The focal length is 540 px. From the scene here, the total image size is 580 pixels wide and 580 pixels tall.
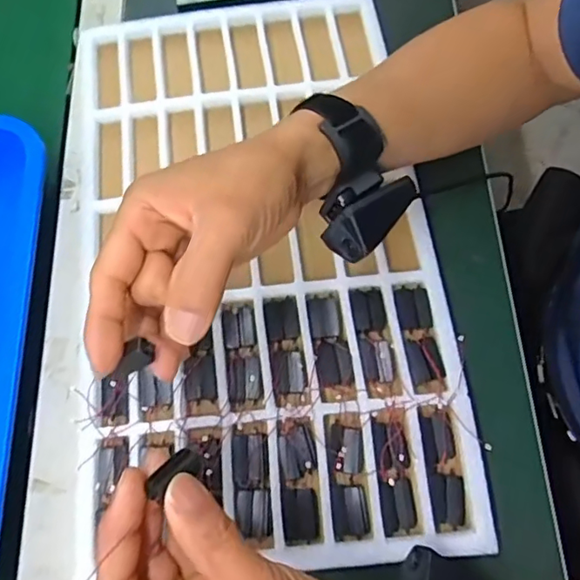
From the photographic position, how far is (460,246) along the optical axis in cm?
39.4

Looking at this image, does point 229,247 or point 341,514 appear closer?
point 229,247

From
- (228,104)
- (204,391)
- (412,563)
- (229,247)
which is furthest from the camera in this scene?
(228,104)

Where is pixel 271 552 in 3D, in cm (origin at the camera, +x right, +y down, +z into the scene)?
(-1.2, 15.5, 35.6)

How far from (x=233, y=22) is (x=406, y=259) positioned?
246 mm

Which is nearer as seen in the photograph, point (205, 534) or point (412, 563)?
point (205, 534)

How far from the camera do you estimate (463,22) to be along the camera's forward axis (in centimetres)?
36.0

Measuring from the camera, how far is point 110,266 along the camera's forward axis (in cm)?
26.6

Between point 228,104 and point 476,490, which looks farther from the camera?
point 228,104

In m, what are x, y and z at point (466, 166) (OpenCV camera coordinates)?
(0.132, -0.094, 0.401)

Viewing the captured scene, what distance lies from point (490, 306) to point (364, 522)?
6.58 inches

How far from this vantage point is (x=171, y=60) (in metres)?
0.454

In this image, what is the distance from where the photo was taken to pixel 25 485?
0.393 m

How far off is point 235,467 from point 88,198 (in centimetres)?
22.3

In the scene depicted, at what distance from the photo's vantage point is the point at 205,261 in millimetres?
255

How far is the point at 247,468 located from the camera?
371 millimetres

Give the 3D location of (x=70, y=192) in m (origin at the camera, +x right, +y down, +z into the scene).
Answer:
(-0.179, -0.080, 0.423)

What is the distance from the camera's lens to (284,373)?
0.380 meters

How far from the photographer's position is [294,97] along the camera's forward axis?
41.9cm

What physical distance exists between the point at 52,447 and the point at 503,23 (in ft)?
1.378

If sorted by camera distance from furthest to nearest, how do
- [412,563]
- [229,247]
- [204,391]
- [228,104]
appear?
1. [228,104]
2. [204,391]
3. [412,563]
4. [229,247]

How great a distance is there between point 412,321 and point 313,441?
103mm

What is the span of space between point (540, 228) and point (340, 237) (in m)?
0.339
